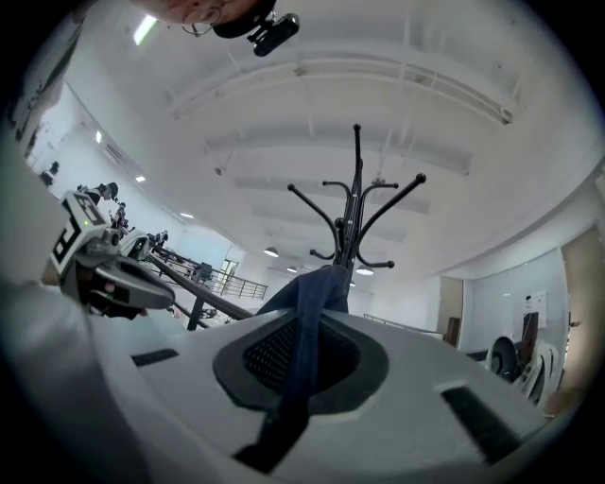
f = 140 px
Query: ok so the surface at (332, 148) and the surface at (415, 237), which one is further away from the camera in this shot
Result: Of the surface at (332, 148) and the surface at (415, 237), the camera is farther from the surface at (415, 237).
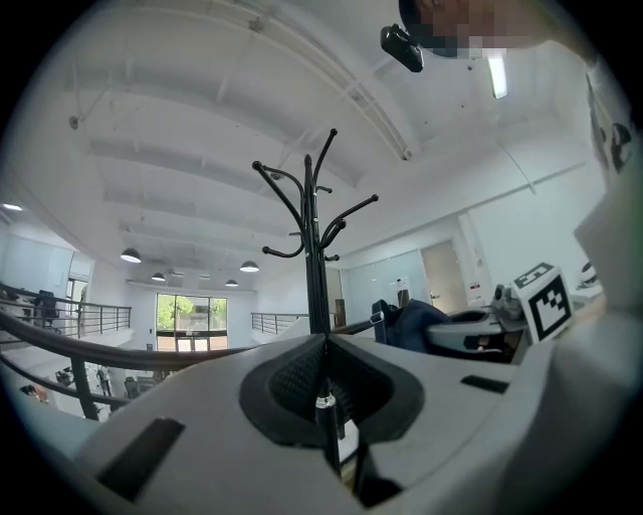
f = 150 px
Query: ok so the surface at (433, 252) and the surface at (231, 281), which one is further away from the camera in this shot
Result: Of the surface at (433, 252) and the surface at (231, 281), the camera is farther from the surface at (231, 281).
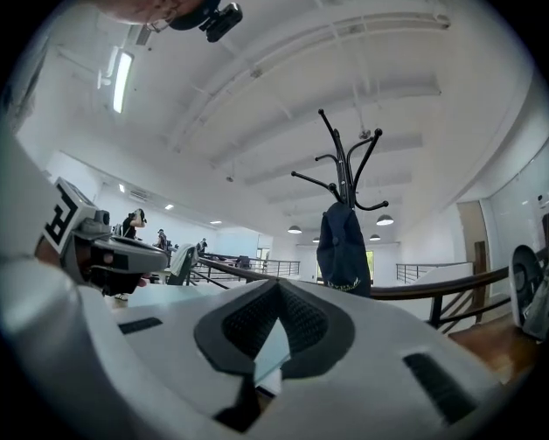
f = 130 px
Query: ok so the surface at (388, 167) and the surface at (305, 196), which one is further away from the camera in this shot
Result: Of the surface at (388, 167) and the surface at (305, 196), the camera is farther from the surface at (305, 196).
